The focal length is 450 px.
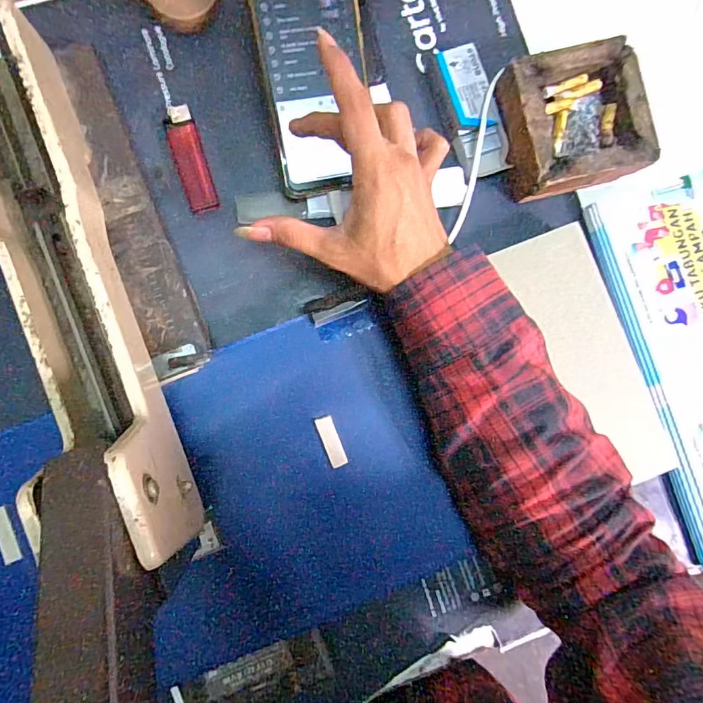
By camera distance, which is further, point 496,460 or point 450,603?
point 450,603

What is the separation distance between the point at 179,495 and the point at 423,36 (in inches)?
15.78

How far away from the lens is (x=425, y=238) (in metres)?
0.287

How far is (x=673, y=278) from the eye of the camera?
0.389m

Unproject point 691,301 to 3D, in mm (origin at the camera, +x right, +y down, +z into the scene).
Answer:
(270, -40, 391)

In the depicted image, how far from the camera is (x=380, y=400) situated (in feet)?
1.106

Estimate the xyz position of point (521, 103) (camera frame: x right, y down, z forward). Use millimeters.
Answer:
(122, -183, 345)

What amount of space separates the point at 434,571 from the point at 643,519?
14.9 cm

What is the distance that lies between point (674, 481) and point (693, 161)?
263 millimetres

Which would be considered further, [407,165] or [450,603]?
[450,603]

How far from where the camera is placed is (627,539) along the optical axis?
28.3cm

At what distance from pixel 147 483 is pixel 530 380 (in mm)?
226

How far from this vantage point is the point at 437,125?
0.378 m

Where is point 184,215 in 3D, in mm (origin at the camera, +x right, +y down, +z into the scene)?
(-132, -106, 339)

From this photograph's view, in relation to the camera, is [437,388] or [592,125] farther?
[592,125]

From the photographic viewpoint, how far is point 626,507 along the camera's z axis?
0.949 feet

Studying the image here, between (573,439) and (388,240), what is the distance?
0.556ft

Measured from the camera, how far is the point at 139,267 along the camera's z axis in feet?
1.014

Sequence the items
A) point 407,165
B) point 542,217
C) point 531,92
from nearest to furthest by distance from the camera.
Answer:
point 407,165, point 531,92, point 542,217

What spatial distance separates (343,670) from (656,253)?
41.2 cm

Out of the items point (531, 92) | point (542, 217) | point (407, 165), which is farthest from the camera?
point (542, 217)

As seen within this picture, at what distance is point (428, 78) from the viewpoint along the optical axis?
37.8 centimetres

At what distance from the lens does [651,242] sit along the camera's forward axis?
38.7 cm
